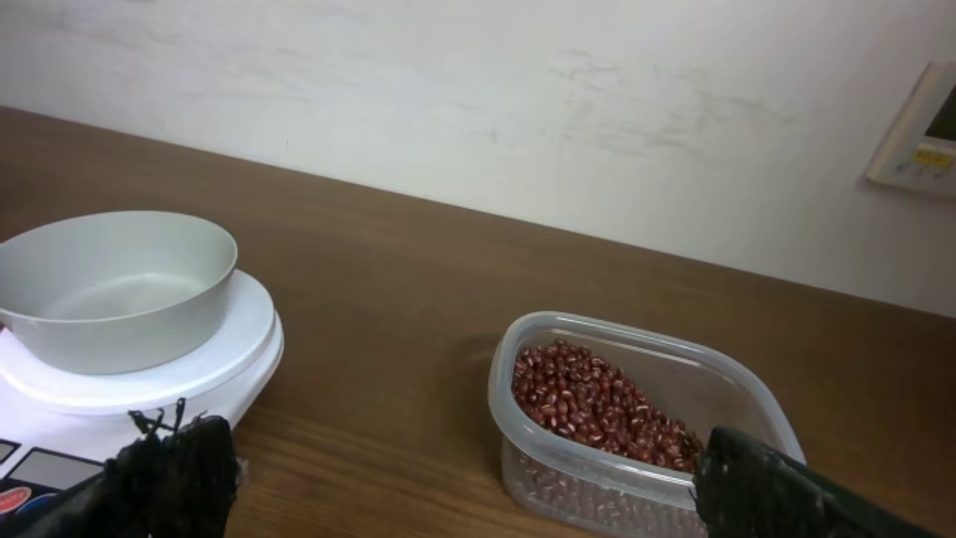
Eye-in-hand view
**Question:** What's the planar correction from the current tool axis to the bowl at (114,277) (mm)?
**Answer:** 238 millimetres left, then 65 millimetres down.

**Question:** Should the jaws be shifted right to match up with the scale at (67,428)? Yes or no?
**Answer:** No.

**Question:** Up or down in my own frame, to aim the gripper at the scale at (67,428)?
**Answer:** Down.

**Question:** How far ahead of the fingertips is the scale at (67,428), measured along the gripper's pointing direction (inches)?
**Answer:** 4.5 inches.

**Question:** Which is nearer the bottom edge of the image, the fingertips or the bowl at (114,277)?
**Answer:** The fingertips.

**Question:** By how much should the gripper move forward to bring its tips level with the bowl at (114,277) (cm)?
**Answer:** 21.1 centimetres.

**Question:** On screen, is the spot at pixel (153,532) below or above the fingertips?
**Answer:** Below.

